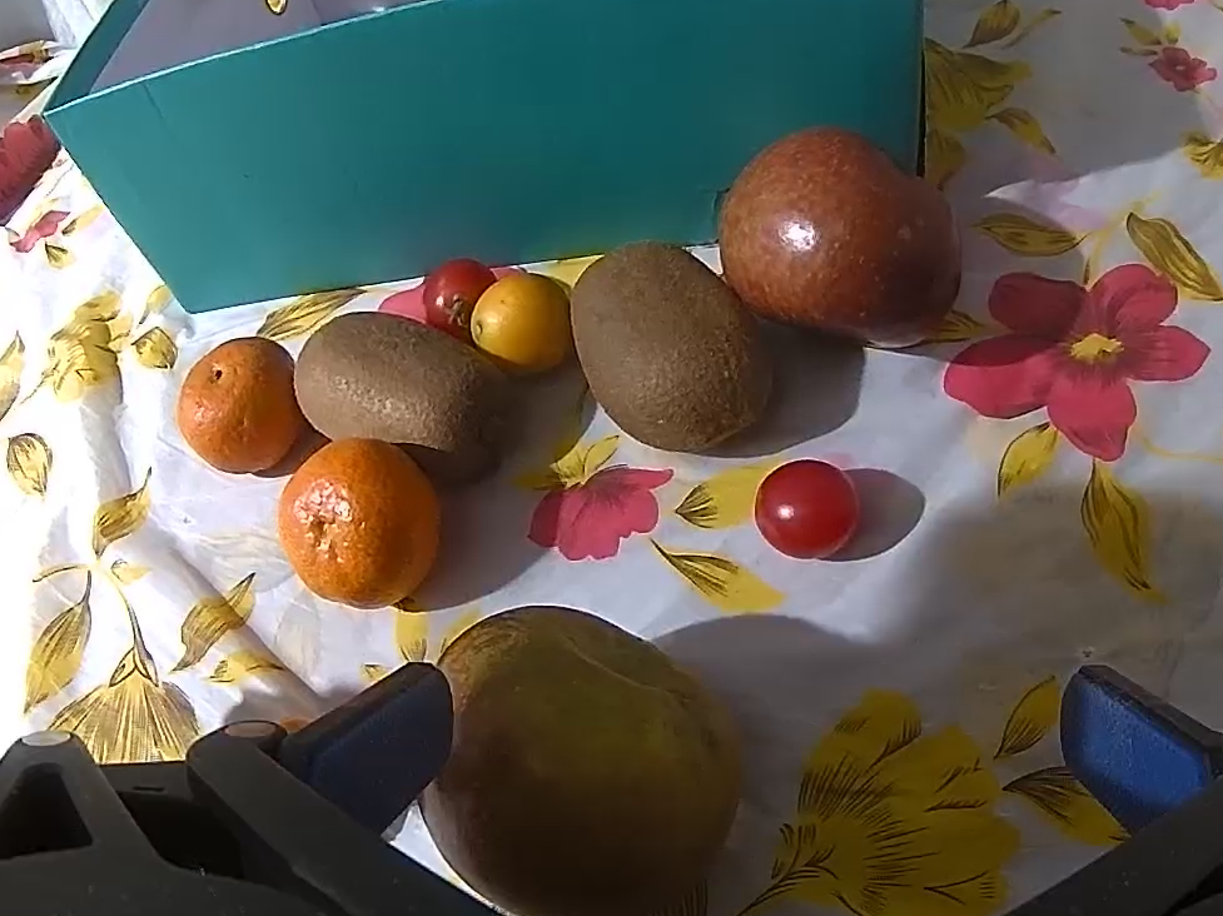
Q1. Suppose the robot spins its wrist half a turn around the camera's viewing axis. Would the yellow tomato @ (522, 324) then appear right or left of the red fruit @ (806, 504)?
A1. Right

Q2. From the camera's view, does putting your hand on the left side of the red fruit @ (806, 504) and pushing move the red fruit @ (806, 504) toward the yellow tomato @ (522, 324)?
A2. No

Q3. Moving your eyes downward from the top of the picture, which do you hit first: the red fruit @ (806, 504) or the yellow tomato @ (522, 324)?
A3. The yellow tomato

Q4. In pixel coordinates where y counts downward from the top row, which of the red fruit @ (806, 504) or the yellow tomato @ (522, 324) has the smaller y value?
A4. The yellow tomato

